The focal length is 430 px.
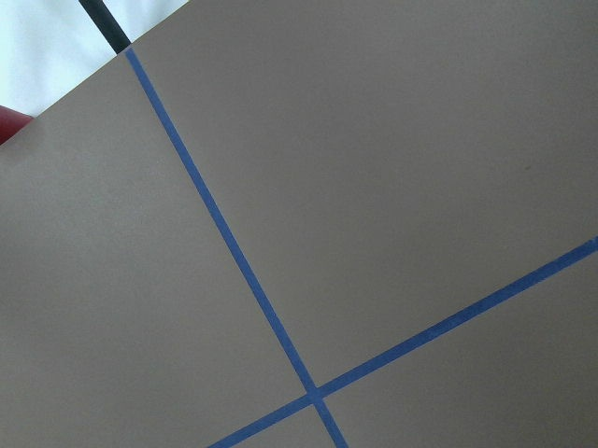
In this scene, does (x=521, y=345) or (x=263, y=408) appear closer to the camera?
(x=521, y=345)

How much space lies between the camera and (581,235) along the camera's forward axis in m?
0.35

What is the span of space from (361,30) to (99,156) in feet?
0.96

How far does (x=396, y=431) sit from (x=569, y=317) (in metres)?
0.17

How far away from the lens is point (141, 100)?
449 millimetres

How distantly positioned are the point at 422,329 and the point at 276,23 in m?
0.32

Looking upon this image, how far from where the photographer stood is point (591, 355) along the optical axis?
1.136ft

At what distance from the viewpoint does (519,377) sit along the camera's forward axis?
35.7cm

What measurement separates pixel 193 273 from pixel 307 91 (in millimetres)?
207

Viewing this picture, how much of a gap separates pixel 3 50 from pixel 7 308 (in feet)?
1.26

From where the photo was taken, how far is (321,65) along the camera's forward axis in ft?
1.34

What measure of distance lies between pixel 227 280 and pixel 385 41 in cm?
26.6

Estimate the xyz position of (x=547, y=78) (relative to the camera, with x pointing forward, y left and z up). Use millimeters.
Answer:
(363, -208, 124)

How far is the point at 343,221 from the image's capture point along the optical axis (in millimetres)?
396

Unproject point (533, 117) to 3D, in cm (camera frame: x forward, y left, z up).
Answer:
(36.4, -19.6, 9.2)

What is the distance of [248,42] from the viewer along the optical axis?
425 mm

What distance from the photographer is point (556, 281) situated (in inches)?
13.96

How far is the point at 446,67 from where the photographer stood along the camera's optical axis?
38.2cm

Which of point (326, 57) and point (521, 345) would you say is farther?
point (326, 57)

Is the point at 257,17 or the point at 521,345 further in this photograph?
the point at 257,17

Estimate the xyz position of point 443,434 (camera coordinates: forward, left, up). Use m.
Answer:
(0.369, -0.122, -0.177)
